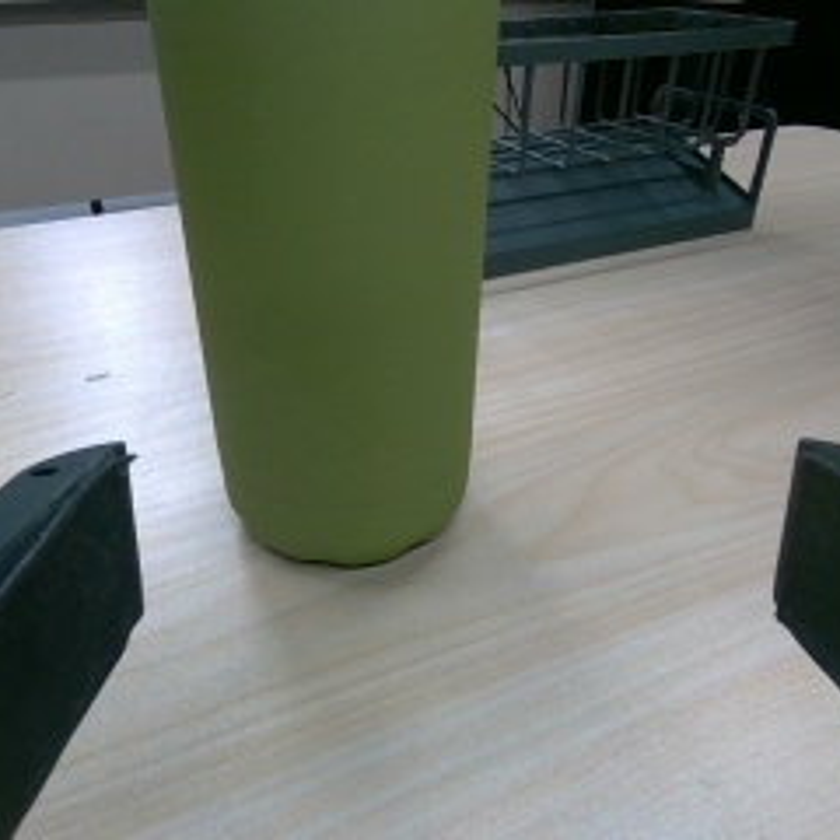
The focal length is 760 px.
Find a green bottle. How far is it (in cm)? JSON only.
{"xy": [323, 92], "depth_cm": 13.7}
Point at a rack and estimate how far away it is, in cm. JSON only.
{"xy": [614, 208], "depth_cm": 40.0}
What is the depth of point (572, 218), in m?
0.388
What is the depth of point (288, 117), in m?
0.140
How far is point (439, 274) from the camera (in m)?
0.166
